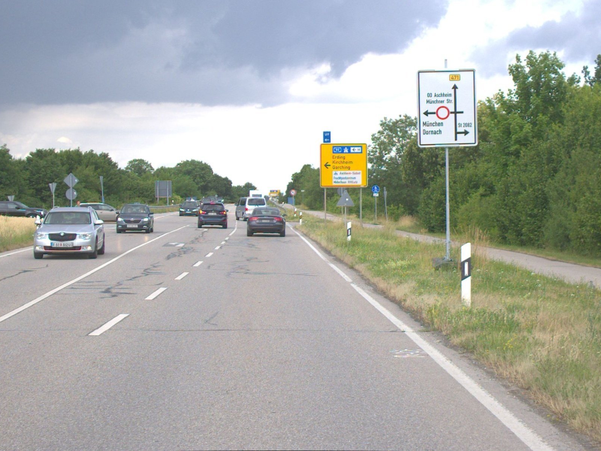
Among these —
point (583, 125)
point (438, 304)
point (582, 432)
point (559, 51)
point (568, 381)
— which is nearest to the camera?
point (582, 432)

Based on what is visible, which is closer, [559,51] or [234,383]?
[234,383]

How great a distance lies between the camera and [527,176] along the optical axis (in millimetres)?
50943

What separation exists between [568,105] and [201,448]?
4994cm

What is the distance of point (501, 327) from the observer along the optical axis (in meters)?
13.7

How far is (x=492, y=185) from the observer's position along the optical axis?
64.9m

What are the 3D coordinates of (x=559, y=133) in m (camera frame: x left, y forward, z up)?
(-9.82, 49.01, 3.44)

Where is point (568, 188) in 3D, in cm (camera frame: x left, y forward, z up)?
(-919, 4439, 126)

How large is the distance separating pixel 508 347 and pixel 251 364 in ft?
8.14

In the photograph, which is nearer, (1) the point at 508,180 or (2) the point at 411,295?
(2) the point at 411,295

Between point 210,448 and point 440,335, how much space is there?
24.1 ft

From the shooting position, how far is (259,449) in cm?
800

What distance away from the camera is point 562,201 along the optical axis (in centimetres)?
4660

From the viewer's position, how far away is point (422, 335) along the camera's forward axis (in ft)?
49.6

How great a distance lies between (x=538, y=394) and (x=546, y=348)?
2.00m

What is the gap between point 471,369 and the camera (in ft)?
39.5

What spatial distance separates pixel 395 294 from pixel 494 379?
11.3 meters

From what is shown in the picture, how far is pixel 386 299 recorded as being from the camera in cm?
2165

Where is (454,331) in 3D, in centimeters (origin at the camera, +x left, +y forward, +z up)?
(-178, 1494, -122)

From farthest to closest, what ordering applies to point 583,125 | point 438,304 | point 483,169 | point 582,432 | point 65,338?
point 483,169 → point 583,125 → point 438,304 → point 65,338 → point 582,432

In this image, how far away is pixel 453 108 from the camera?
88.2ft

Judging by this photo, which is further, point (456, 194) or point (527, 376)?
point (456, 194)

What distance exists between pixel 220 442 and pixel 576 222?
3529 cm
